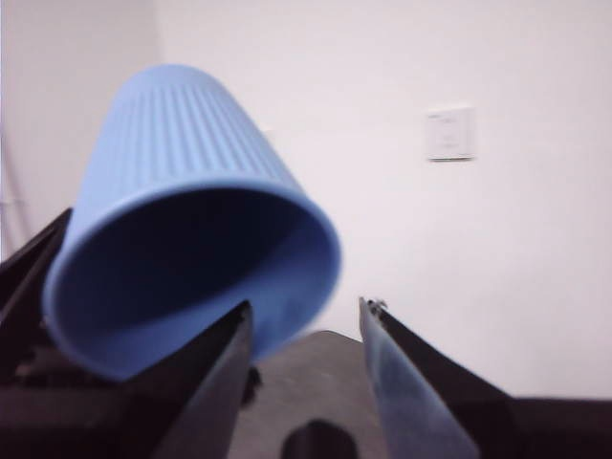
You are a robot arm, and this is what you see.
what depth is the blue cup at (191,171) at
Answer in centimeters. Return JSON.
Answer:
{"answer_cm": 10.1}
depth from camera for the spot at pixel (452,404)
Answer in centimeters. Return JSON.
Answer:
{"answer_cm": 7.6}
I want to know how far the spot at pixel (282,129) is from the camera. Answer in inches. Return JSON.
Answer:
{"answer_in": 39.8}
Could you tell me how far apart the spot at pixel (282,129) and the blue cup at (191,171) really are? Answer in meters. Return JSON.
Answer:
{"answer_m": 0.936}
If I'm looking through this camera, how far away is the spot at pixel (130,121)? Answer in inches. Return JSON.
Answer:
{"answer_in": 5.4}
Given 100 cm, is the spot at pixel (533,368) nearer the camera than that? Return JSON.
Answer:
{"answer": true}
